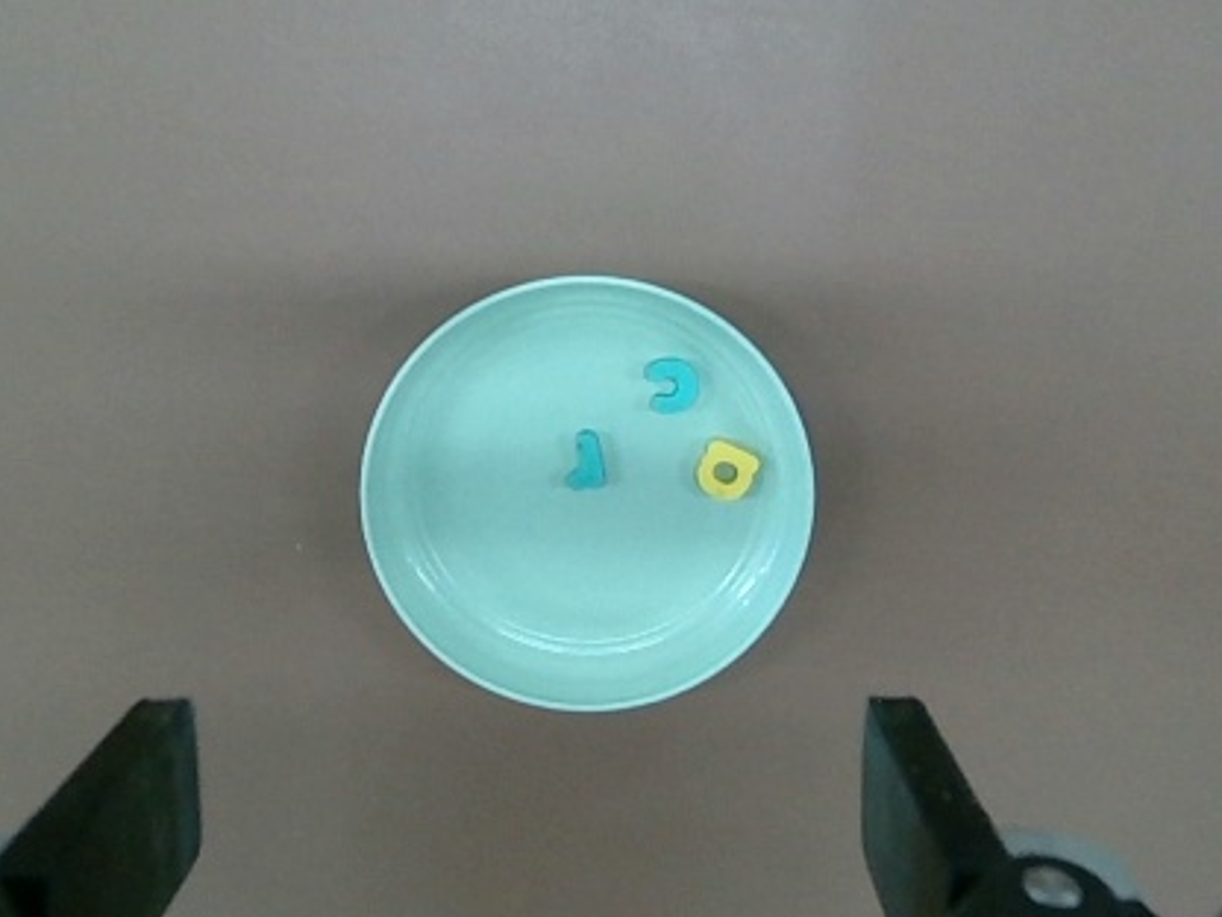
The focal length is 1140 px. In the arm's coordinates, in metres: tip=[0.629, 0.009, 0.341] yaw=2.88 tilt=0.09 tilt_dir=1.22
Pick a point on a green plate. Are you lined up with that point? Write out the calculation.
Green plate: at (606, 595)
Spot straight below the gripper: (587, 299)
Offset right in the picture ≈ 0.006 m
Offset up in the picture ≈ -0.139 m
Picture right, in the arm's axes = (cos(yaw), sin(yaw)) = (cos(2.88), sin(2.88)) = (-0.966, 0.259)
Picture up, in the arm's axes = (-sin(yaw), cos(yaw)) = (-0.259, -0.966)
Move = offset right · picture right + offset up · picture up = 0.006 · (-0.966, 0.259) + (-0.139) · (-0.259, -0.966) = (0.030, 0.136) m
Goal = tip + move = (0.629, 0.009) + (0.030, 0.136) = (0.659, 0.145) m
Length of the move = √(0.030² + 0.136²) = 0.139 m
Lined up (within 0.02 m)? 0.139 ≥ 0.02, so no
